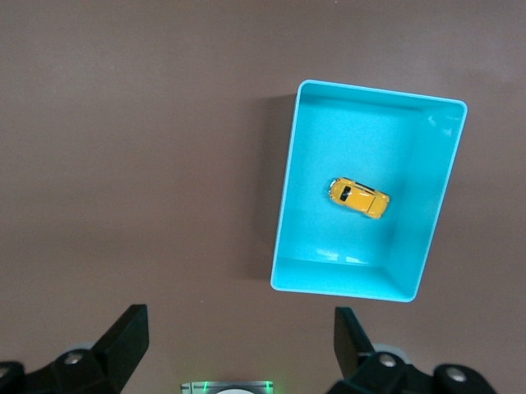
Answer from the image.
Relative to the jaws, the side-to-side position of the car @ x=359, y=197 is 17.4 centimetres right.
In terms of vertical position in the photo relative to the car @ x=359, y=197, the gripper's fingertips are further down.
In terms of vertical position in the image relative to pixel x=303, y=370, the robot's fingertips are further up.
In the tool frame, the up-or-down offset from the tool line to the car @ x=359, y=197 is 1.8 centimetres up.
